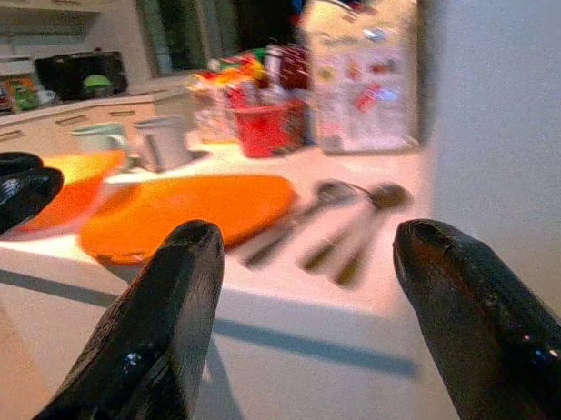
Which is closest to the camera between pixel (84, 286) and pixel (530, 86)?
Pixel (530, 86).
Estimate the camera's range to pixel (75, 318). I need it in inches.
16.6 in.
Is pixel (538, 15) out past 3 in from the camera?
Yes.
